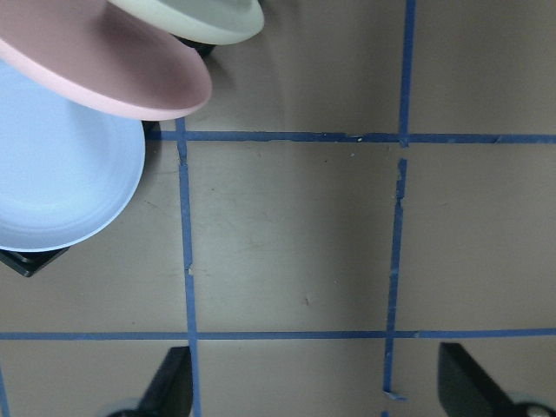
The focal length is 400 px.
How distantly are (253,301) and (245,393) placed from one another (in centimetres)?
13.0

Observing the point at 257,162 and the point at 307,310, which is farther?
the point at 307,310

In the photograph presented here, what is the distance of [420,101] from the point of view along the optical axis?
1.417ft

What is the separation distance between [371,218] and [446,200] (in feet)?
0.29

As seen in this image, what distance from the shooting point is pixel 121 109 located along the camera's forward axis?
10.22 inches

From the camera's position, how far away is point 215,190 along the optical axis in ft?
1.47

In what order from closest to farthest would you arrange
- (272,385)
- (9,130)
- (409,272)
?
1. (9,130)
2. (409,272)
3. (272,385)

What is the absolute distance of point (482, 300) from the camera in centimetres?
49.2

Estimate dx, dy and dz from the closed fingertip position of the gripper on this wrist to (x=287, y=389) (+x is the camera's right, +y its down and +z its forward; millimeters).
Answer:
(-4, 171, 353)

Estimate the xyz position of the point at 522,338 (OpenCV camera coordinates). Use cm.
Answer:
(30.6, 16.2, 50.7)

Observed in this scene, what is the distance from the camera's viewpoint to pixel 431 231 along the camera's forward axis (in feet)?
1.54

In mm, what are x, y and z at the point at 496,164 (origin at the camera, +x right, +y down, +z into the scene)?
(242, -51, 451)

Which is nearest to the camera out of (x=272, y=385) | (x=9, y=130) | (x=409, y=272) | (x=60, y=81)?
(x=60, y=81)

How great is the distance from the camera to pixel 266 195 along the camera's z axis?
451 mm

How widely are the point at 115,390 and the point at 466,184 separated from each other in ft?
1.61

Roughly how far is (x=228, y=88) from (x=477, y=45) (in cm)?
26.3

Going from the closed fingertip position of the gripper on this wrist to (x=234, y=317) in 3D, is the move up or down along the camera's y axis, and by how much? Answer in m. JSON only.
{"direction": "down", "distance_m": 0.072}

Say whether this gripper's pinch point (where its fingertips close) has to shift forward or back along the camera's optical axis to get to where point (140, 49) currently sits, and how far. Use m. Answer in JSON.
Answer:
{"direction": "forward", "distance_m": 0.187}

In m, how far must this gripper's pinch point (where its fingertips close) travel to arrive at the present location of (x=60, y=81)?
0.21

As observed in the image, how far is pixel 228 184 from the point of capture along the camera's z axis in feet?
1.47

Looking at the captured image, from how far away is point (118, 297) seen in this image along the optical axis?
47.5cm

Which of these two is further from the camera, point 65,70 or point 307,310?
point 307,310

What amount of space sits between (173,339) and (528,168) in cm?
46.0

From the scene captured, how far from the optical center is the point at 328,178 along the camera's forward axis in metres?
0.45

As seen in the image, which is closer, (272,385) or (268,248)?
(268,248)

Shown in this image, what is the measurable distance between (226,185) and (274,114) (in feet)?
0.31

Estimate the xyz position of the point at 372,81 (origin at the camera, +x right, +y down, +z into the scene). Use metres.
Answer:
(0.097, -0.136, 0.425)
